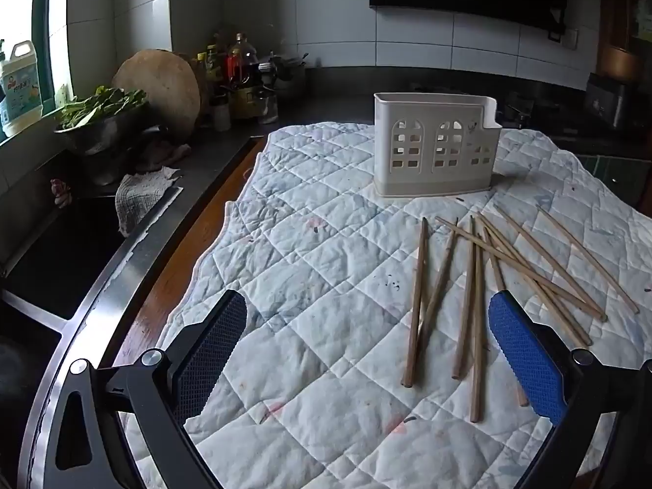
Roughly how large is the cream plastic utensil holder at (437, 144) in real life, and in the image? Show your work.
Real size ≈ 15.5 cm
Opposite edges: (437, 93), (437, 195)
Apparent size = 195 - 93 = 102 px
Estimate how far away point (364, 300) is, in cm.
27.9
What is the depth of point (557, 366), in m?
0.060
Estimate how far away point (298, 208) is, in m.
0.420
